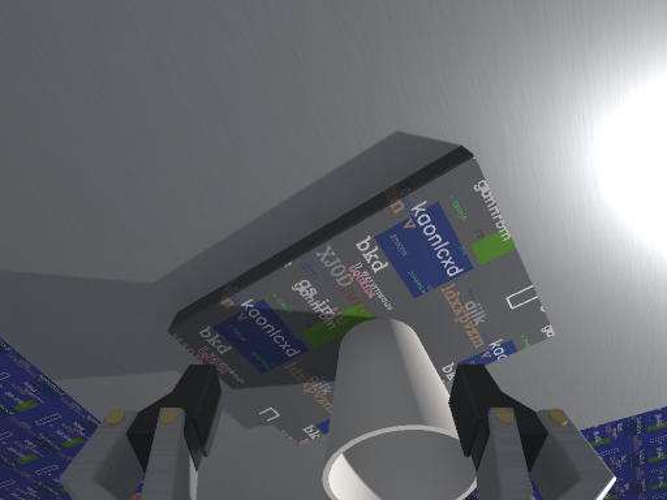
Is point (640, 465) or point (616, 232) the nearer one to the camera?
point (616, 232)

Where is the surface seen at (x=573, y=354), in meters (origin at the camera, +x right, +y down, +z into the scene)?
(0.184, 0.080, 0.289)

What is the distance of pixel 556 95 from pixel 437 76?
0.065 m

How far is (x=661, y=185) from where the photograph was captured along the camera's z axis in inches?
8.79

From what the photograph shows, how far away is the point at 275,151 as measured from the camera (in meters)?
0.208

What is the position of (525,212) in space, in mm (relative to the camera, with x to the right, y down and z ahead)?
(117, -23, 230)

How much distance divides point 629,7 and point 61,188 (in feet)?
1.006

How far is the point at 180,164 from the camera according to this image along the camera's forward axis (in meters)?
0.210

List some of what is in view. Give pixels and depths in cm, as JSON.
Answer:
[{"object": "cup", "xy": [387, 401], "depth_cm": 17.6}, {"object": "book", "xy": [358, 274], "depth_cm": 22.5}]

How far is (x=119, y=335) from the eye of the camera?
268 millimetres

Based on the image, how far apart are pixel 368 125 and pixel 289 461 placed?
0.992 ft

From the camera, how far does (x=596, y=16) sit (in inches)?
7.09

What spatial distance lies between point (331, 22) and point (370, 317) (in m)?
0.164

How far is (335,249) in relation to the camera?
216mm

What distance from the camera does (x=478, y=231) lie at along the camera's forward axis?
0.213 m

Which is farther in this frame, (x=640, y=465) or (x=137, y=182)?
(x=640, y=465)

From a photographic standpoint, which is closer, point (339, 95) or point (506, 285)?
point (339, 95)

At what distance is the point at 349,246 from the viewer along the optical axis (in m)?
0.215
